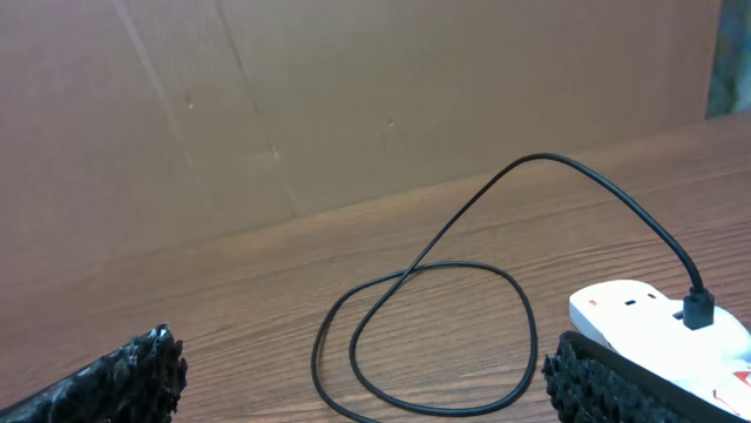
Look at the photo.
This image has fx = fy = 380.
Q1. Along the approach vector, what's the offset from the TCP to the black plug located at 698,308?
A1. Approximately 3.8in.

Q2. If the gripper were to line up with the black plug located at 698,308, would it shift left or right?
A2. Right.

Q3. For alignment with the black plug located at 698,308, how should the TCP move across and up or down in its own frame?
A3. 7.1in right / 2.6in down.

